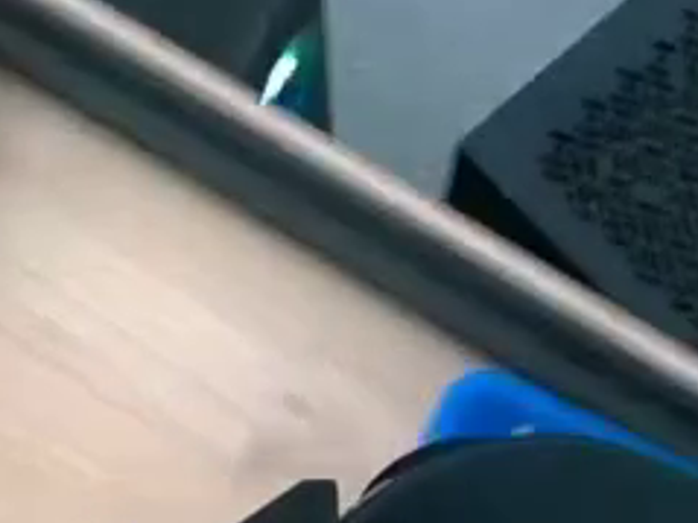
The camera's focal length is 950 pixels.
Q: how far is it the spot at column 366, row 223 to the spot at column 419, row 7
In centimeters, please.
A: Close to 92.0 cm.
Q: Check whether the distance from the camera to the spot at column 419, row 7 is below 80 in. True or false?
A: true
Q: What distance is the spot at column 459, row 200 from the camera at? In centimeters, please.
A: The spot at column 459, row 200 sits about 60.6 cm away.
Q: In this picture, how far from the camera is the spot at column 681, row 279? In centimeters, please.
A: The spot at column 681, row 279 sits about 53.8 cm away.
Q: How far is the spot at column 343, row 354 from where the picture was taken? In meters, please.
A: The spot at column 343, row 354 sits about 0.266 m away.
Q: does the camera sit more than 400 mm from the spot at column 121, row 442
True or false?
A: false
